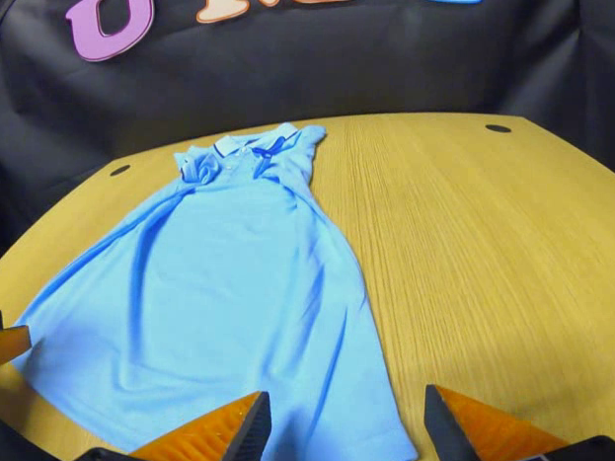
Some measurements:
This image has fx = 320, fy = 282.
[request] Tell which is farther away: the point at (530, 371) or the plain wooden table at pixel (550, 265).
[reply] The plain wooden table at pixel (550, 265) sits farther back.
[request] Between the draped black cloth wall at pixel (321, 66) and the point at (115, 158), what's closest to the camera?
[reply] That's the draped black cloth wall at pixel (321, 66).
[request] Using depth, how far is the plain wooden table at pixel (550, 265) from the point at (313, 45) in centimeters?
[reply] ~65.8 centimeters
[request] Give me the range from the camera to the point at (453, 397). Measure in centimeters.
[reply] That's 11.1 centimeters.
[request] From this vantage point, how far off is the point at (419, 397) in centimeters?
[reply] About 14.4 centimeters.
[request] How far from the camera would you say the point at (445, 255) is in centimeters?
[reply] The camera is 24.0 centimeters from the point at (445, 255).
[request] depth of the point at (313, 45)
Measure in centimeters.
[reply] That's 59.0 centimeters.
